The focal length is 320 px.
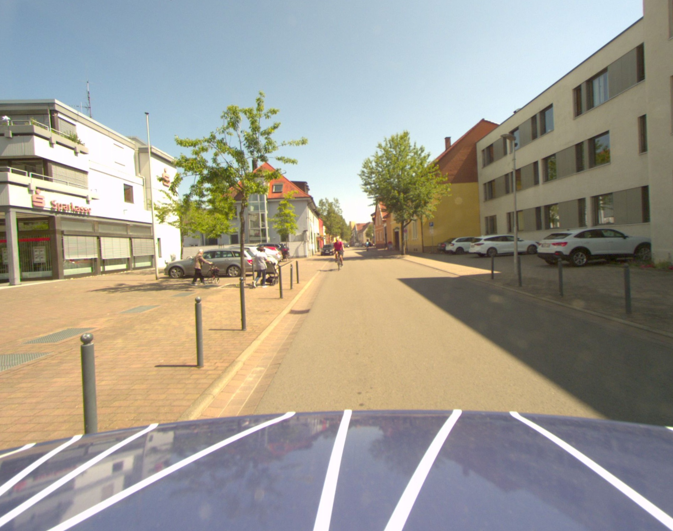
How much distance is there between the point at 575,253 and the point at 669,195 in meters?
3.42

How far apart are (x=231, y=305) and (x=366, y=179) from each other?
24.7 meters

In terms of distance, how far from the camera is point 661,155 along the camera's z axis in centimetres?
1095

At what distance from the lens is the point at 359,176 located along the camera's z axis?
106 ft

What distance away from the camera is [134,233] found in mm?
23408

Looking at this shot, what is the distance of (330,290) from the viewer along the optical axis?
11733 millimetres

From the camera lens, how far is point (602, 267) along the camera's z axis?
13.0 metres

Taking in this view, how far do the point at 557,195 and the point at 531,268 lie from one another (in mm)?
9028

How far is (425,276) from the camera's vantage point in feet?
46.2

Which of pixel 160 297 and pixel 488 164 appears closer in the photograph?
pixel 160 297

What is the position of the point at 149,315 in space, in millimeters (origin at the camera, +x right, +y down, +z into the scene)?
(-4713, 1257, 8481)

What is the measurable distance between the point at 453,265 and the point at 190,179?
14.1 metres

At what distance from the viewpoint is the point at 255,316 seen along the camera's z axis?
316 inches

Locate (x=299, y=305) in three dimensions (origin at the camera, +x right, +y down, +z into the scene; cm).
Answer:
(-104, 114, 946)

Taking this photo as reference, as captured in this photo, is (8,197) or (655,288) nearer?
(655,288)

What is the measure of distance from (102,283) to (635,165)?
25.9 m

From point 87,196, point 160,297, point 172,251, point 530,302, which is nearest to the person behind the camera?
point 530,302

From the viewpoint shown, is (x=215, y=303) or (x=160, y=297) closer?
(x=215, y=303)

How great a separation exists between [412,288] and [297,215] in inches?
911

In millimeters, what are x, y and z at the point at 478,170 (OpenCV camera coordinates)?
(14433, -9662, 31775)

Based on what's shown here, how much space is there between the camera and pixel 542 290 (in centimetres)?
920

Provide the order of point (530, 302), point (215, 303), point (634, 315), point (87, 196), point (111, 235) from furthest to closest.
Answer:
point (111, 235), point (87, 196), point (215, 303), point (530, 302), point (634, 315)

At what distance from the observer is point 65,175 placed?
1800 cm
